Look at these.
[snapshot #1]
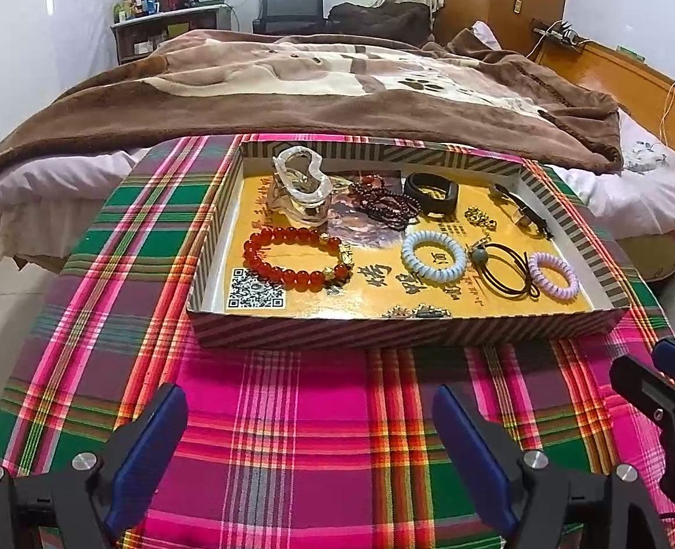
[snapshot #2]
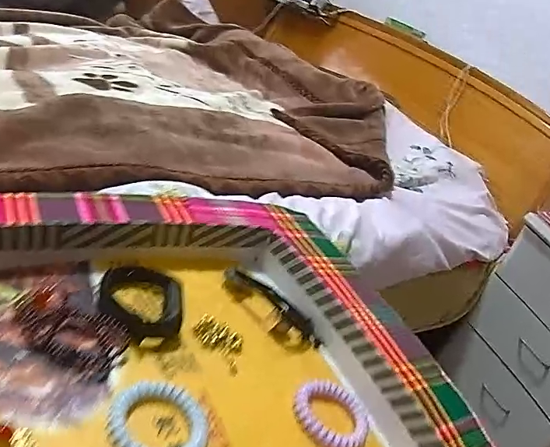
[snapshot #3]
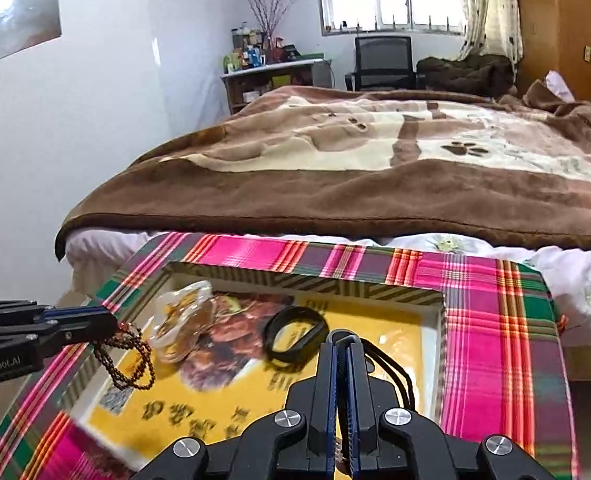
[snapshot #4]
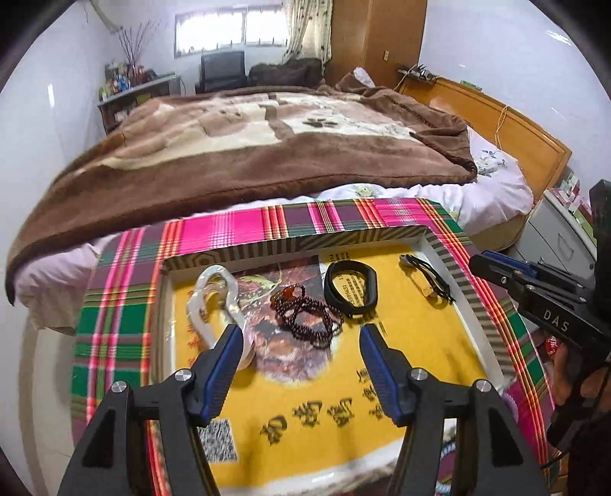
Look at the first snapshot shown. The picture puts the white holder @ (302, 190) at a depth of 29.3 cm.
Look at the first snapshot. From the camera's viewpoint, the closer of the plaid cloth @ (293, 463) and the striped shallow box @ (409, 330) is the plaid cloth.
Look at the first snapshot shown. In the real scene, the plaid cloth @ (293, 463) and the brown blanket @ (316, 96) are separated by 73.3 cm, point to point.
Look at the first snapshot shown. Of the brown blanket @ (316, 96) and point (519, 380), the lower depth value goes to point (519, 380).
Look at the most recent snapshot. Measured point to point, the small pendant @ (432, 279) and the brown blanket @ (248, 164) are 45.2 cm apart.
